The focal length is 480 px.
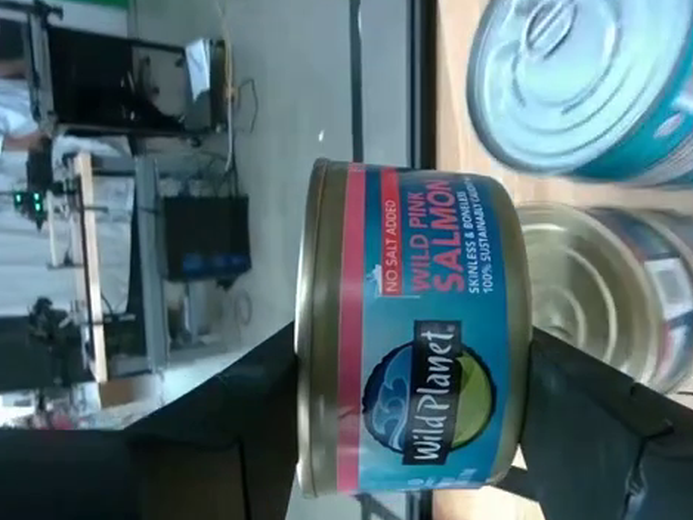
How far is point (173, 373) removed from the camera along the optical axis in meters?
4.03

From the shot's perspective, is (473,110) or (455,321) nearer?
(455,321)

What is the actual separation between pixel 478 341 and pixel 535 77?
0.379 ft

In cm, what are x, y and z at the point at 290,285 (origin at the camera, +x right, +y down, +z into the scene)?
(-28.2, 13.1, 243.8)

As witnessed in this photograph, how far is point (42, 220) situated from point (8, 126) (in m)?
0.49

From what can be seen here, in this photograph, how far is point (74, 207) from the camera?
256.4 centimetres

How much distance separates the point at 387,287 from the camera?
0.290ft

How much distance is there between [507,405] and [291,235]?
2318mm

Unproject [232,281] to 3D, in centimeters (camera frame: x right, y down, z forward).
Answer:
(-70.4, 13.3, 300.4)

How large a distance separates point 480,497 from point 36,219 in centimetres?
285.8

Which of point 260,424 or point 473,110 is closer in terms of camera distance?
point 260,424

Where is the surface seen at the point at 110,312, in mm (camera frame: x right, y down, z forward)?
(-1299, 289, 2673)

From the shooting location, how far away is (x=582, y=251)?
0.15 meters

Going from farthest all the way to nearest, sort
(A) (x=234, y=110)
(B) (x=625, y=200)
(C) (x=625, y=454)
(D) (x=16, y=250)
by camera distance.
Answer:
(D) (x=16, y=250) > (A) (x=234, y=110) > (B) (x=625, y=200) > (C) (x=625, y=454)

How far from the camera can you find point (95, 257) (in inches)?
98.55

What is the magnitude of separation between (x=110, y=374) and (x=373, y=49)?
2.23 metres

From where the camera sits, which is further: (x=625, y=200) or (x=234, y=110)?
(x=234, y=110)

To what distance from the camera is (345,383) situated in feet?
0.28

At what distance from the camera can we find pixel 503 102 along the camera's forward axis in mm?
171

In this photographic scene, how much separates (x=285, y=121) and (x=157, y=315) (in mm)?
1320

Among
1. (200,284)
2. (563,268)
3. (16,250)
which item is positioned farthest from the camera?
(16,250)

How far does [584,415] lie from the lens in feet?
0.24

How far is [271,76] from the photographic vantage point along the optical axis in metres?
2.41
